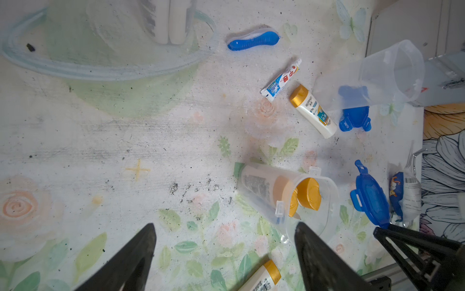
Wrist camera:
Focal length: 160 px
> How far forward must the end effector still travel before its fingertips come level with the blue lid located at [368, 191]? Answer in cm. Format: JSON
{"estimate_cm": 15.2}
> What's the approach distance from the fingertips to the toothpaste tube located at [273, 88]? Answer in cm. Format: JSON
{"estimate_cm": 25.8}
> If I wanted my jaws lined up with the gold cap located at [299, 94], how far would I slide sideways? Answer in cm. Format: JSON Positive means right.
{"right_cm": 14.1}
